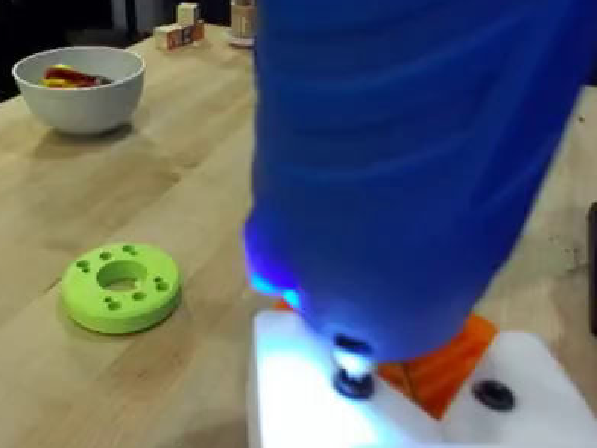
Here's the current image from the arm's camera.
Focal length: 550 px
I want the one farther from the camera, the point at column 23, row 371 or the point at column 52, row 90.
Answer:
The point at column 52, row 90.
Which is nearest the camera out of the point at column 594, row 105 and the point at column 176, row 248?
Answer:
The point at column 176, row 248.
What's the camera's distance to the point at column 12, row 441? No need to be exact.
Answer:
12 inches.
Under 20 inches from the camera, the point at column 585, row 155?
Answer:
No.
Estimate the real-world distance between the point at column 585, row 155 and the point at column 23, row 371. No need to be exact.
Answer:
25 inches.
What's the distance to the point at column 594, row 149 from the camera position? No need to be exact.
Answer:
28 inches.
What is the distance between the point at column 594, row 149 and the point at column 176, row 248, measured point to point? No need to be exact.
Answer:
21 inches.
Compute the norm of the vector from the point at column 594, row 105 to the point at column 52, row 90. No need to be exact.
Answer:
28 inches.
